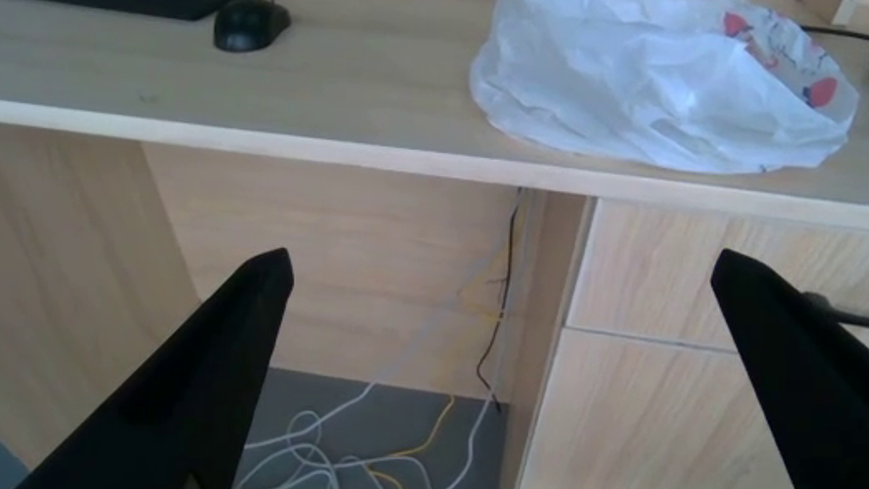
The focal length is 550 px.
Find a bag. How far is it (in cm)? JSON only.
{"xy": [645, 70], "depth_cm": 29.1}
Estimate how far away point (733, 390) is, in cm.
49.2
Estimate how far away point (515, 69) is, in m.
0.39
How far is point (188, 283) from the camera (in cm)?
116.6
